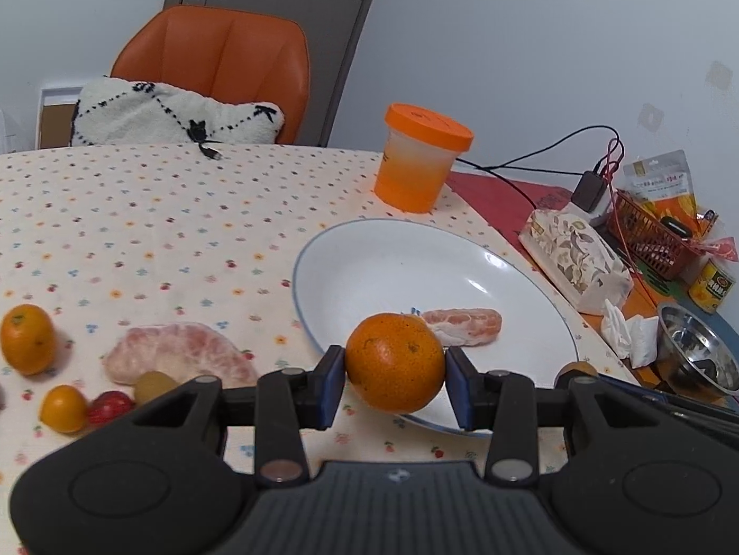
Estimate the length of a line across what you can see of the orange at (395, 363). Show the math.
Actual size ≈ 3.8 cm
Opposite edges: (395, 314), (395, 413)
Size in the image = 413 - 314 = 99 px
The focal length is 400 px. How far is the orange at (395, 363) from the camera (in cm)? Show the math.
Distance from the camera = focal length * actual size / size in the image = 400 * 3.8 / 99 = 15.4 cm
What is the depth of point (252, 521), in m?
0.045
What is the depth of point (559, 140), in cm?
90.7
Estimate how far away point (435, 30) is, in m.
1.206
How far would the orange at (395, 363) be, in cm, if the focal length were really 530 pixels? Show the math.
Distance from the camera = focal length * actual size / size in the image = 530 * 3.8 / 99 = 20.3 cm
